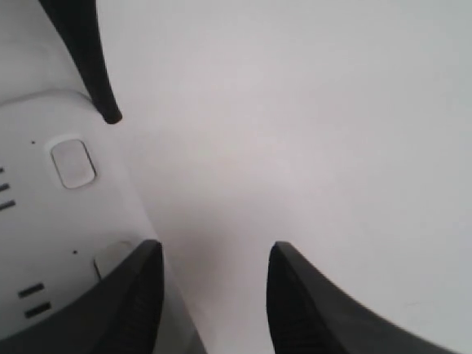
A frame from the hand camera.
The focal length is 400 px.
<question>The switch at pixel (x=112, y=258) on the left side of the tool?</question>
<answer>Yes.</answer>
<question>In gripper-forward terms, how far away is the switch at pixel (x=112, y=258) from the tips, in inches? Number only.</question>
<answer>0.4</answer>
